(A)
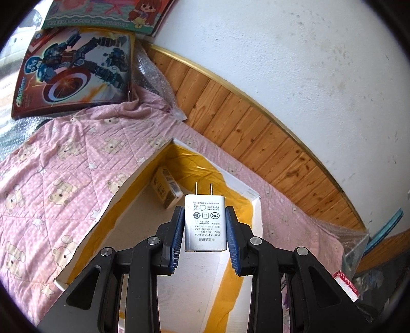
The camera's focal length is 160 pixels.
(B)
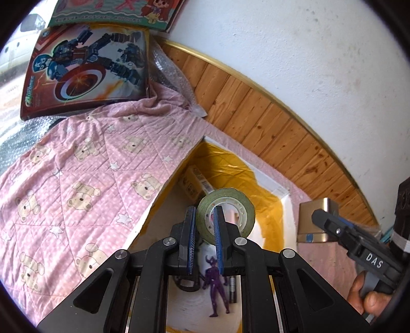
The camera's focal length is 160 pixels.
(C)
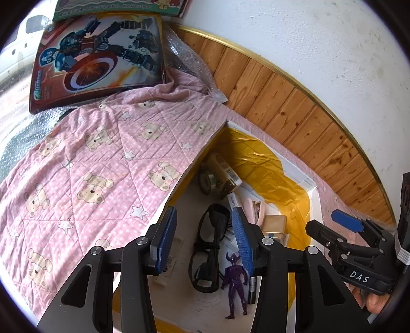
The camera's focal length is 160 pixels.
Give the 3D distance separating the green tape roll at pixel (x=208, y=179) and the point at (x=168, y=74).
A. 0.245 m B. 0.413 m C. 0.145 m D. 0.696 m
B
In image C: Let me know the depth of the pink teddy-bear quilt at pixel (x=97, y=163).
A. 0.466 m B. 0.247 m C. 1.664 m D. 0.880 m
B
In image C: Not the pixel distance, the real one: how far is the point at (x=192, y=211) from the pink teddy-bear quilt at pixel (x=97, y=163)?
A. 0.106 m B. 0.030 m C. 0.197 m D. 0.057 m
C
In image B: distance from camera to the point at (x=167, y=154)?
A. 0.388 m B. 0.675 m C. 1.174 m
A
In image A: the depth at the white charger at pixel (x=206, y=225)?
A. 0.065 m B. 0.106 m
B
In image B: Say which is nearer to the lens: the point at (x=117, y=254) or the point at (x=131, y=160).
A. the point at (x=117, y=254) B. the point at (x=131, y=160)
A
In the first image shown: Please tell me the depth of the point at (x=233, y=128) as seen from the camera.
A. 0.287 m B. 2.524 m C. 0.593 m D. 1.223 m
C
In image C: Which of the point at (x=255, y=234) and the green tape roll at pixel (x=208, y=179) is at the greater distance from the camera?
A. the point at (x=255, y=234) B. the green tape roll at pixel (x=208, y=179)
B
